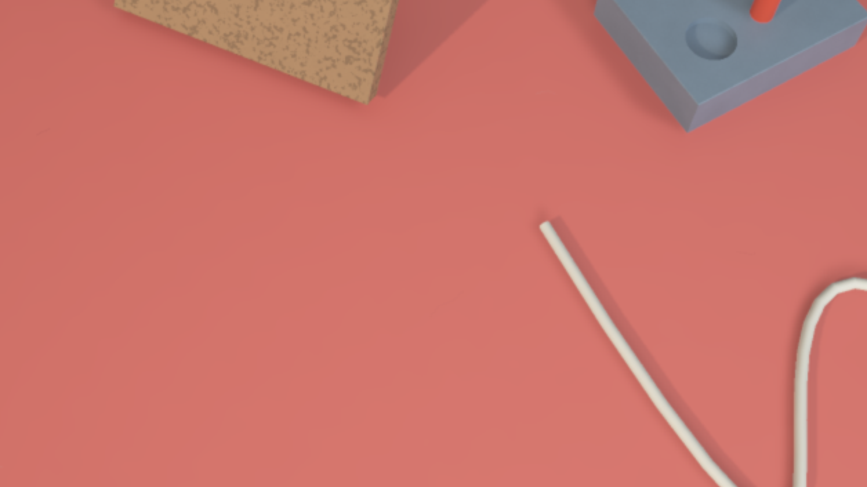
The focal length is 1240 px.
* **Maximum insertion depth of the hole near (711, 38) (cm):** 0.4 centimeters
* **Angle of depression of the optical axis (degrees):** 65°
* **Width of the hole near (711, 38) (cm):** 2.4 centimeters
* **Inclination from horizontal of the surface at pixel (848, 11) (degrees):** 0°
